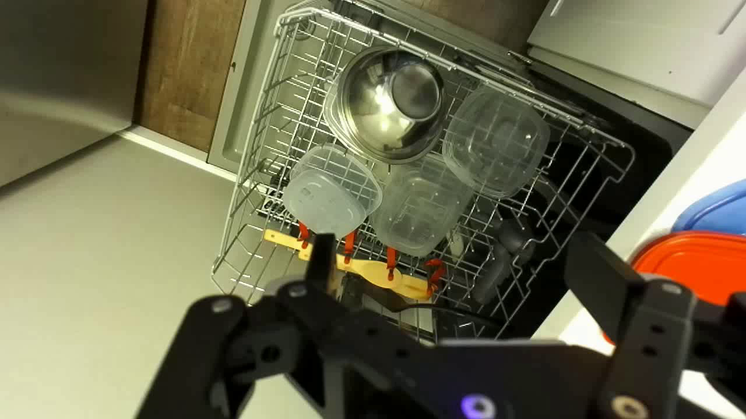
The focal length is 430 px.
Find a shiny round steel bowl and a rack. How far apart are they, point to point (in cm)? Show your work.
Shiny round steel bowl: pixel (389, 108), depth ≈ 64.1 cm
Rack: pixel (550, 205), depth ≈ 75.4 cm
Difference across the image ≈ 32.2 cm
Depth difference = 75.4 - 64.1 = 11.3 cm
Total distance = sqrt(difference across the image^2 + depth difference^2) = sqrt(32.2^2 + 11.3^2) = 34.1 cm
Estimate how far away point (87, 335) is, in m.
0.699
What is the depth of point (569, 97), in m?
0.805
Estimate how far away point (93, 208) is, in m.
0.994
